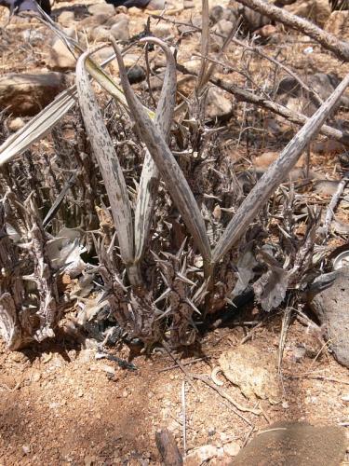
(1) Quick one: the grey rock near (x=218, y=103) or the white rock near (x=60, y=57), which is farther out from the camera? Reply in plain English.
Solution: Of the pair the white rock near (x=60, y=57) and the grey rock near (x=218, y=103), the one farther out is the white rock.
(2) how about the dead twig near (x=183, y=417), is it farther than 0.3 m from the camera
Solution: yep
